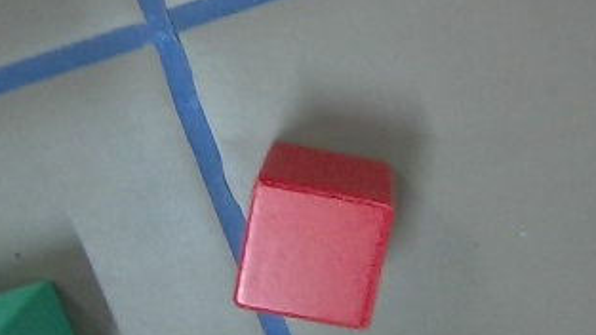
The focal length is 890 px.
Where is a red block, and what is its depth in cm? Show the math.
Location: (322, 204)
Opposite edges: (302, 316), (332, 153)
Span in pixels = sqrt((332 - 302)**2 + (316 - 153)**2) = 166 px
Physical span ~ 6.2 cm
Distance = focal length * physical span / span in pixels = 890 * 6.2 / 166 = 33.2 cm
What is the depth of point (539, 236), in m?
0.36
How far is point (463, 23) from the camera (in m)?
0.34
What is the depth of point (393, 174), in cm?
35.5
